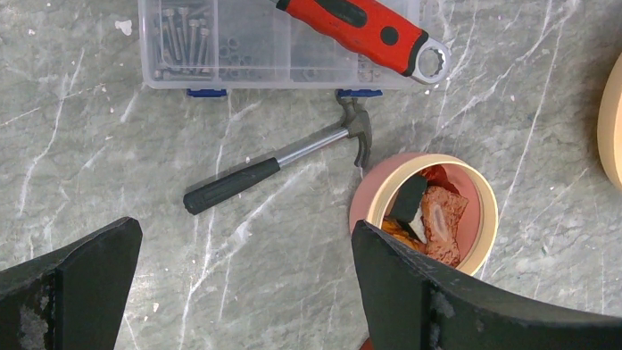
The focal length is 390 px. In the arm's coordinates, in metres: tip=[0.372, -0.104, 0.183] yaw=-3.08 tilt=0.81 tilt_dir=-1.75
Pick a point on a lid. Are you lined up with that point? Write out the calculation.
Lid: pixel (619, 104)
Where the gripper would land if lowered straight down: (203, 180)
Error right in the picture ~ 0.371 m
Error up in the picture ~ 0.067 m
Picture right, in the arm's axes = (cos(yaw), sin(yaw)) = (cos(-3.08), sin(-3.08)) = (-0.998, -0.062)
Picture up, in the arm's axes = (-sin(yaw), cos(yaw)) = (0.062, -0.998)
Move = error right * picture right + error up * picture up = 0.371 * (-0.998, -0.062) + 0.067 * (0.062, -0.998) = (-0.366, -0.090) m
Goal = tip + move = (0.372, -0.104) + (-0.366, -0.090) = (0.006, -0.194) m
Distance to move = sqrt((-0.366)**2 + (-0.090)**2) = 0.377 m
Lined up (within 0.02 m)? 0.377 >= 0.02, so no
